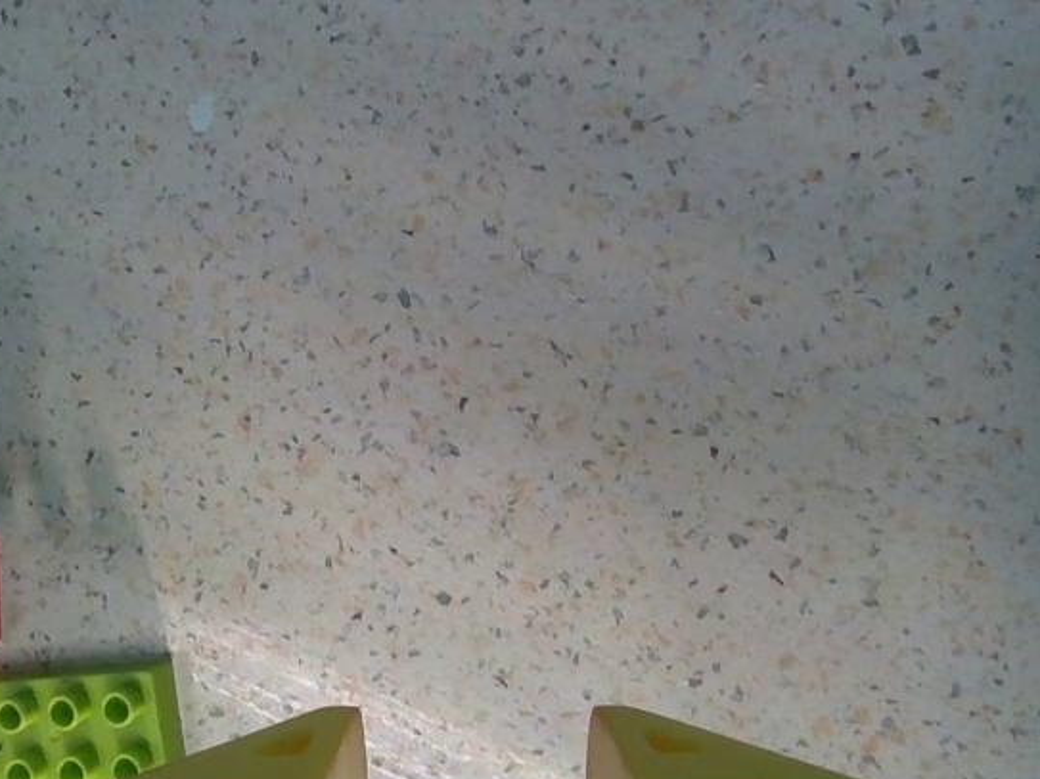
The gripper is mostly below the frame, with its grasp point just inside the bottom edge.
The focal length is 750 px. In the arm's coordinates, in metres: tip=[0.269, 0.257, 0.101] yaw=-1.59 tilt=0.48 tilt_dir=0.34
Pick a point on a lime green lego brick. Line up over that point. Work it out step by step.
Lime green lego brick: at (89, 728)
Going straight down, the gripper lands at: (541, 606)
Offset right in the picture ~ -0.117 m
Offset up in the picture ~ -0.034 m
Picture right, in the arm's axes = (cos(yaw), sin(yaw)) = (cos(-1.59), sin(-1.59)) = (-0.019, -1.000)
Picture up, in the arm's axes = (-sin(yaw), cos(yaw)) = (1.000, -0.019)
Move = offset right * picture right + offset up * picture up = -0.117 * (-0.019, -1.000) + (-0.034) * (1.000, -0.019) = (-0.032, 0.118) m
Goal = tip + move = (0.269, 0.257) + (-0.032, 0.118) = (0.237, 0.375) m
Length of the move = sqrt((-0.032)**2 + 0.118**2) = 0.122 m
Lined up before the move (within 0.02 m)? 0.122 >= 0.02, so no
